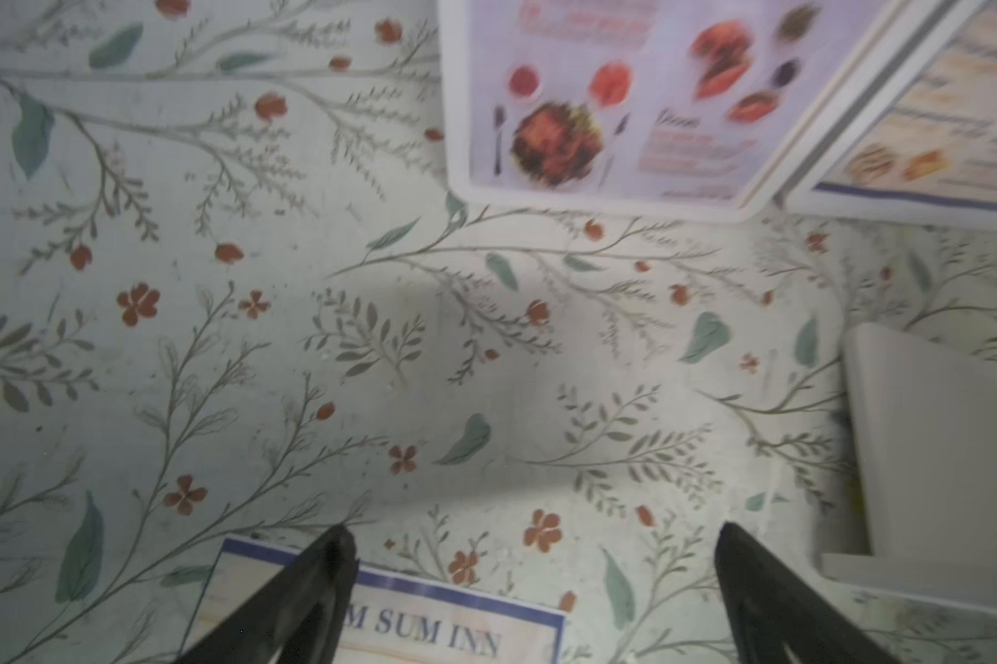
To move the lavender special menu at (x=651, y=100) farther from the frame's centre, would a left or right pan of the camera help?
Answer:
left
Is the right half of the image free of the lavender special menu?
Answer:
no
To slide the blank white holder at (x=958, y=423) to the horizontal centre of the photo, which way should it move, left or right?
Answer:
left
